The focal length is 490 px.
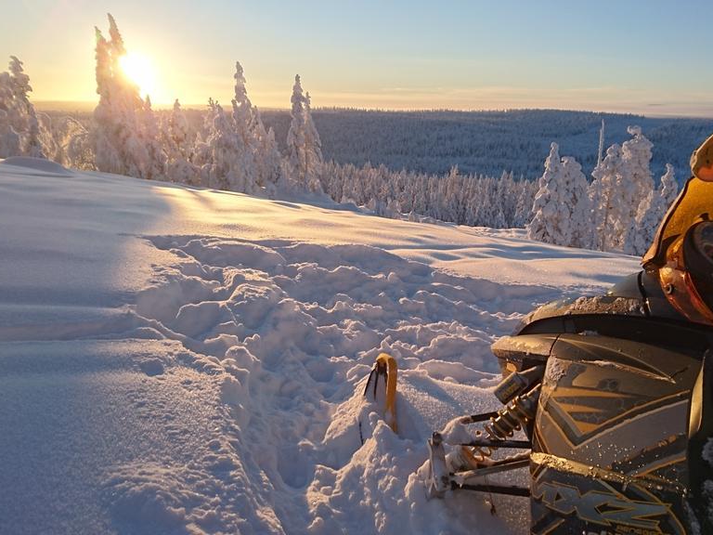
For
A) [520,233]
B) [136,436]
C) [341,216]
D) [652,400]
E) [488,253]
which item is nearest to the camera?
[652,400]

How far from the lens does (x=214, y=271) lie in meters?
5.61

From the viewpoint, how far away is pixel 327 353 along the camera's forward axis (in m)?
4.52

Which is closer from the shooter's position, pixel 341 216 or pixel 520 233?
pixel 341 216

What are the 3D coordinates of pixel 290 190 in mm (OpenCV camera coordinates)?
(-6438, -7547, 48707)

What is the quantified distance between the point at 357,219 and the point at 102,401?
8092mm

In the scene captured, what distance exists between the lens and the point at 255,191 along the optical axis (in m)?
47.2

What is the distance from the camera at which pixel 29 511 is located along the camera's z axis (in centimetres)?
209

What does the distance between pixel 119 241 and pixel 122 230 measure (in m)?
0.53

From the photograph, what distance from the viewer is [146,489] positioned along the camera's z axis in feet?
7.53

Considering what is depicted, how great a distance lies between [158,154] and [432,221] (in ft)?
90.6

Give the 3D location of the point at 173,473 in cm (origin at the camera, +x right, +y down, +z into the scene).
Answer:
(-89, 100, 245)

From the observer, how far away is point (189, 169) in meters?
42.7

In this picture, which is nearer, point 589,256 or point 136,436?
point 136,436

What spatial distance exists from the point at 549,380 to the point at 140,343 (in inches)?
112

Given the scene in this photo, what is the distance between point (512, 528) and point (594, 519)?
839 mm

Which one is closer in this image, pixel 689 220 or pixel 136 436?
pixel 689 220

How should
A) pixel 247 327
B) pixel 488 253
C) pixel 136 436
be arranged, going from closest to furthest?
1. pixel 136 436
2. pixel 247 327
3. pixel 488 253

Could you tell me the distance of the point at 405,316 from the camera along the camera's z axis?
213 inches

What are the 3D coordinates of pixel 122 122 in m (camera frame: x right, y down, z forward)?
(-18.16, -11.33, 39.59)

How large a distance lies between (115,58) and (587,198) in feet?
125

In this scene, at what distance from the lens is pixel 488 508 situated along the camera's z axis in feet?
8.41

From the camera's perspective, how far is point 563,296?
590 centimetres
